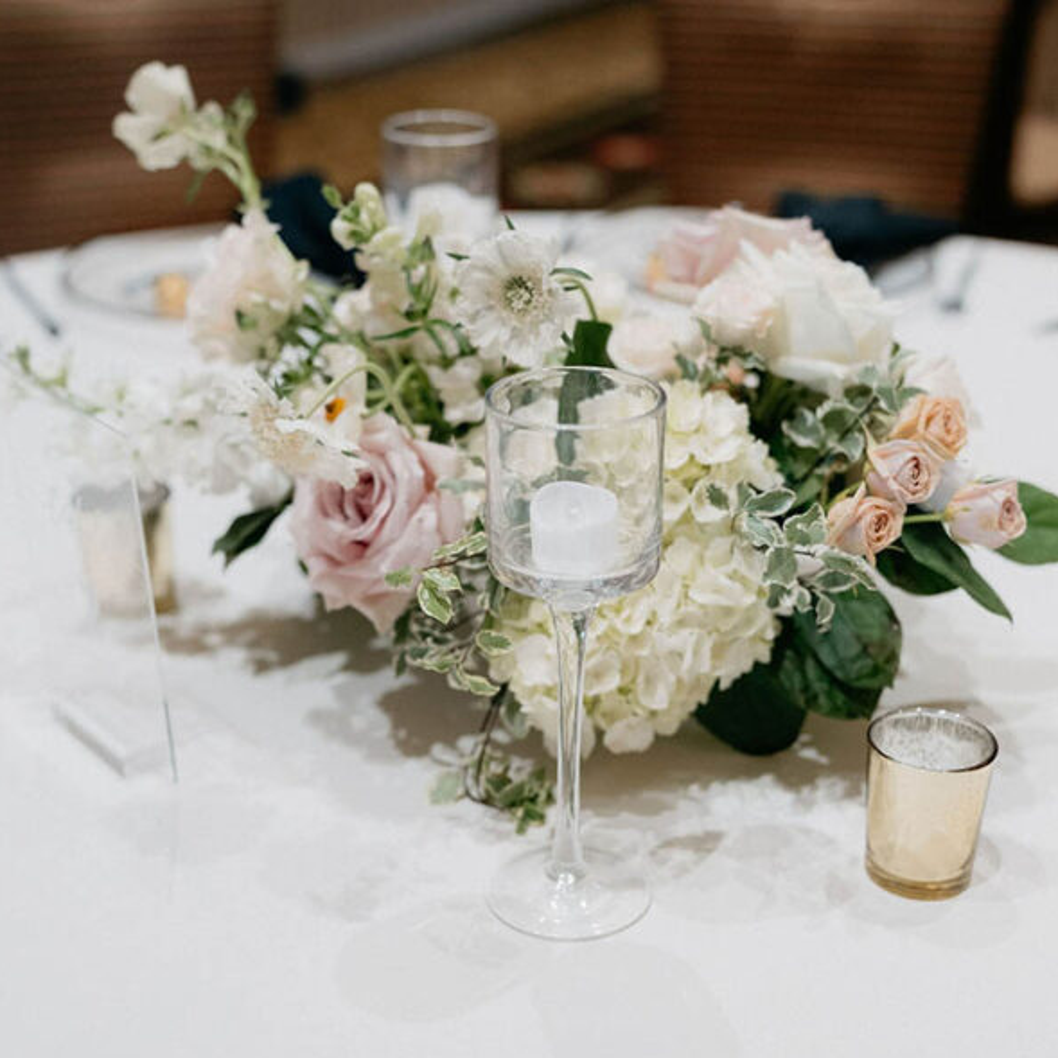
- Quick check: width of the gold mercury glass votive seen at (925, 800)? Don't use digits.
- Five centimetres
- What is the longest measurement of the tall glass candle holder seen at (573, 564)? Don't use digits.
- Twenty-five centimetres
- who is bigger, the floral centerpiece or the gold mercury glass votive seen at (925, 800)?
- The floral centerpiece
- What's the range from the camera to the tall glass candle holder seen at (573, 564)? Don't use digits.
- One hundred seven centimetres
